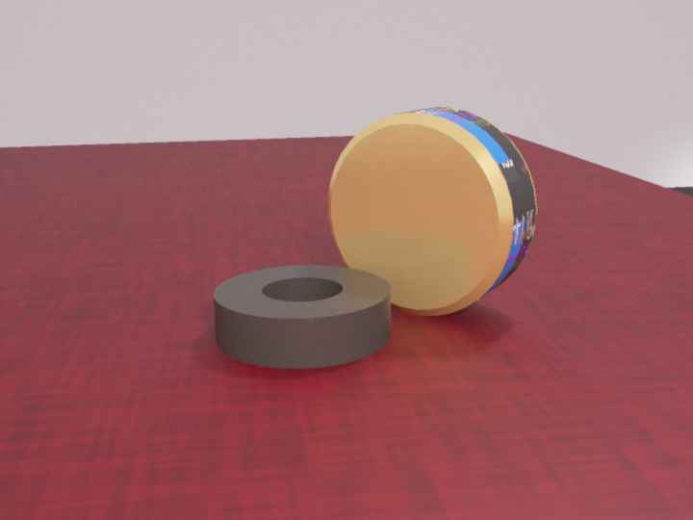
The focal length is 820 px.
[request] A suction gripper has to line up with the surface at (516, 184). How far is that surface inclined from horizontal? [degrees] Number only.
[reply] 71
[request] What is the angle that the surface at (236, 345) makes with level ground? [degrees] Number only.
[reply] 90
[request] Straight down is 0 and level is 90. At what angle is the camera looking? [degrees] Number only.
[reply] 75
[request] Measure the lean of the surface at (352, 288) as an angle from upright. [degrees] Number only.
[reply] 90
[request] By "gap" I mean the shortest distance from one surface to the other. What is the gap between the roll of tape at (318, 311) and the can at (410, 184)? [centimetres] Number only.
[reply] 0.4
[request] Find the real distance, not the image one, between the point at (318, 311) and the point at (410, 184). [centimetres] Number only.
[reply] 7.0
